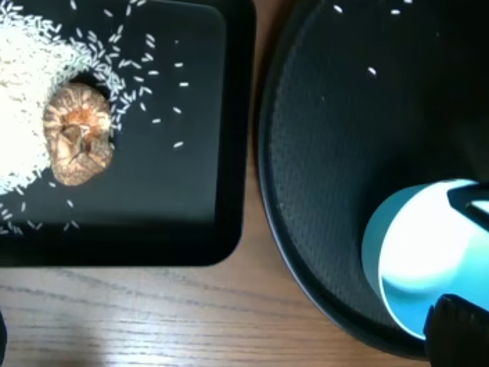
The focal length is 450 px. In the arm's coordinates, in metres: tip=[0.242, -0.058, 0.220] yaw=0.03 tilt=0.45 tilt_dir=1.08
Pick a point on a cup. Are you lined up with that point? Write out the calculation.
Cup: at (430, 254)
Where the gripper would land: (140, 187)
Error right in the image ~ 0.231 m
Error up in the image ~ -0.058 m
Image right, in the arm's axes = (cos(yaw), sin(yaw)) = (cos(0.03), sin(0.03)) = (1.000, 0.030)
Image up, in the arm's axes = (-sin(yaw), cos(yaw)) = (-0.030, 1.000)
Move = error right * image right + error up * image up = 0.231 * (1.000, 0.030) + (-0.058) * (-0.030, 1.000) = (0.233, -0.051) m
New position = tip + move = (0.242, -0.058) + (0.233, -0.051) = (0.475, -0.109) m
Distance to move = sqrt(0.233**2 + (-0.051)**2) = 0.239 m
Lined up (within 0.02 m)? 0.239 >= 0.02, so no
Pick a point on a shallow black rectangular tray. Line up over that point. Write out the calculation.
Shallow black rectangular tray: at (159, 209)
Where the gripper would land: (140, 187)
Error right in the image ~ 0.015 m
Error up in the image ~ -0.015 m
Image right, in the arm's axes = (cos(yaw), sin(yaw)) = (cos(0.03), sin(0.03)) = (1.000, 0.030)
Image up, in the arm's axes = (-sin(yaw), cos(yaw)) = (-0.030, 1.000)
Move = error right * image right + error up * image up = 0.015 * (1.000, 0.030) + (-0.015) * (-0.030, 1.000) = (0.015, -0.015) m
New position = tip + move = (0.242, -0.058) + (0.015, -0.015) = (0.257, -0.073) m
Distance to move = sqrt(0.015**2 + (-0.015)**2) = 0.021 m
Lined up before moving (within 0.02 m)? 0.021 >= 0.02, so no
